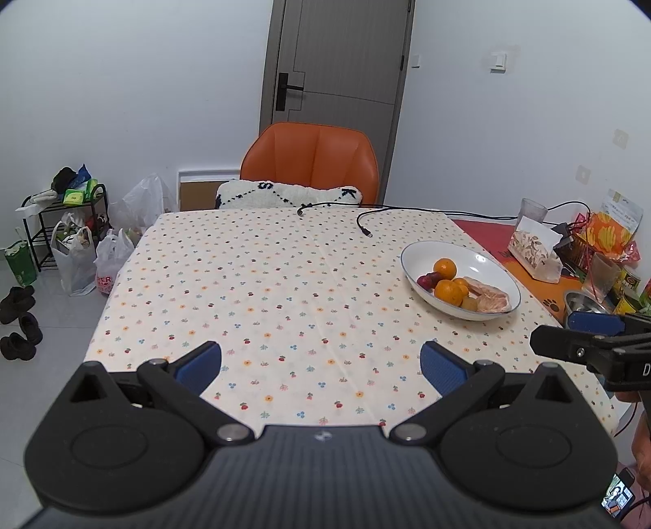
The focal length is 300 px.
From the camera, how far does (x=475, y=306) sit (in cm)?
39.2

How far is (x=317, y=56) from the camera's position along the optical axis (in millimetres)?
1449

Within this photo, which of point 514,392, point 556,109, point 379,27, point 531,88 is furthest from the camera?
point 379,27

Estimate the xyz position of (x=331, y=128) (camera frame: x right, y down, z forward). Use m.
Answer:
(0.031, -0.523, 1.019)

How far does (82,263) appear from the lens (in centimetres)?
129.8

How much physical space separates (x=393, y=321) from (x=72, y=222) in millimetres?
1849

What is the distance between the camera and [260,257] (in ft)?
1.579

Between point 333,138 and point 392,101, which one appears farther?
point 392,101

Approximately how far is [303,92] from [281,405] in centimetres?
175.8

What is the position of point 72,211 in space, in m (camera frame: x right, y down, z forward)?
(-1.502, -0.365, 1.324)

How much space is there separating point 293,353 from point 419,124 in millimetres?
1688

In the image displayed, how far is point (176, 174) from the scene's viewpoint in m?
1.622

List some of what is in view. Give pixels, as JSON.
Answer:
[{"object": "floor", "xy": [57, 346]}]

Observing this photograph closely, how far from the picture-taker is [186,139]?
153.0cm

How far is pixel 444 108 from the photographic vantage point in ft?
4.378

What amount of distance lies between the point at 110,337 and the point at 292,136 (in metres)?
0.916

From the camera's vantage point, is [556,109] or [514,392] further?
[556,109]

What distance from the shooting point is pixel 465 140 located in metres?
1.235
